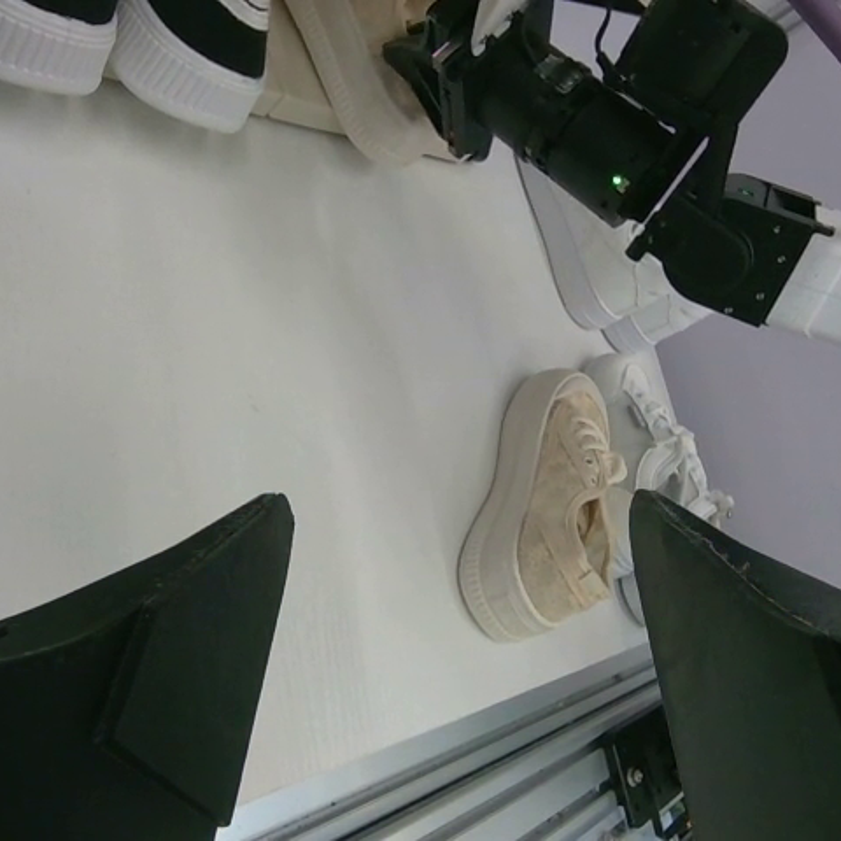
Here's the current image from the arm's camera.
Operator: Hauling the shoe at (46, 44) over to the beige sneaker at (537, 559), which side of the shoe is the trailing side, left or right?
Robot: left
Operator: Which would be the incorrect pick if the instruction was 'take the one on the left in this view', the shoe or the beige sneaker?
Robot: the beige sneaker
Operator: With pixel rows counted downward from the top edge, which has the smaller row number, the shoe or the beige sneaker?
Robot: the shoe
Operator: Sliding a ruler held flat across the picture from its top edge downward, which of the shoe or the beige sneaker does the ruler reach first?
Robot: the shoe
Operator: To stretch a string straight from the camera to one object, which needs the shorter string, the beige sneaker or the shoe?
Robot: the shoe
